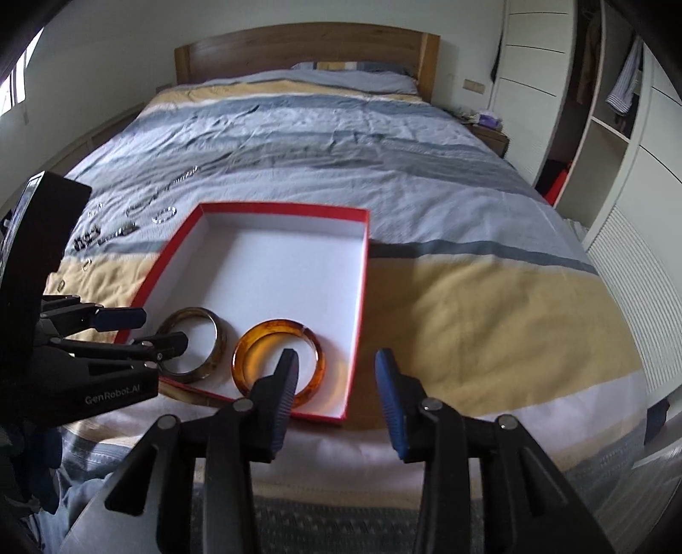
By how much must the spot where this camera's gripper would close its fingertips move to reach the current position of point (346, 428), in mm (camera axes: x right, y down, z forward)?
(5, 61, 32)

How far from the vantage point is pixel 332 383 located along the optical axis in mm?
188

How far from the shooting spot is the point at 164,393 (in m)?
0.162

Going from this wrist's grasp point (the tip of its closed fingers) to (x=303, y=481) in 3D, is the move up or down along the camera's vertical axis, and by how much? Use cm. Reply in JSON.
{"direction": "down", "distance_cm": 9.0}

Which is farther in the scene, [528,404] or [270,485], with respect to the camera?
[528,404]

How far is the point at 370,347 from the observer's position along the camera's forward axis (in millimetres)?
207

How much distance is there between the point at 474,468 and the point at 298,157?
0.514 meters

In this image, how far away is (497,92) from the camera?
48.38 inches

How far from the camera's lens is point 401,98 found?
1067 mm

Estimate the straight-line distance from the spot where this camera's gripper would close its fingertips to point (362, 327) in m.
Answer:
0.092

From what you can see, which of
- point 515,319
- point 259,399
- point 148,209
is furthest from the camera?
point 148,209

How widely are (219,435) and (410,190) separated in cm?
38.8

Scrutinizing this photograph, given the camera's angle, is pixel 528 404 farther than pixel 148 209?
No

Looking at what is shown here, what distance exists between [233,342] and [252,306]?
1.56 inches

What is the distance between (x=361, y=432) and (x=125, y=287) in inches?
11.54

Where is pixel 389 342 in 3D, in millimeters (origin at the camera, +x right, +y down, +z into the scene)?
(43, 45, 208)

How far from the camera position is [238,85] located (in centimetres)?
106.8

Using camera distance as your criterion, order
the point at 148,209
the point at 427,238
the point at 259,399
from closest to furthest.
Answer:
the point at 259,399 < the point at 427,238 < the point at 148,209

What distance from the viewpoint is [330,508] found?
0.122 metres

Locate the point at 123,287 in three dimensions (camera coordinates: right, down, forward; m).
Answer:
(-0.254, 0.001, 0.235)

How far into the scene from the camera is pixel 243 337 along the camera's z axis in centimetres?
20.1

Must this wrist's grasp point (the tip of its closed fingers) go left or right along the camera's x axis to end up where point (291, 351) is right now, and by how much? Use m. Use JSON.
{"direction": "left", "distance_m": 0.022}

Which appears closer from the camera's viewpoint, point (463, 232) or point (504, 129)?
point (463, 232)

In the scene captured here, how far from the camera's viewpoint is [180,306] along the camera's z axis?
23.0 centimetres

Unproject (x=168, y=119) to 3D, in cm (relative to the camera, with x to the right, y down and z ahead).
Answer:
(-79.8, -79.4, 85.6)

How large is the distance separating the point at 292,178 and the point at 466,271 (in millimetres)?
286

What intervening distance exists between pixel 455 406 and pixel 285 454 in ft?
0.417
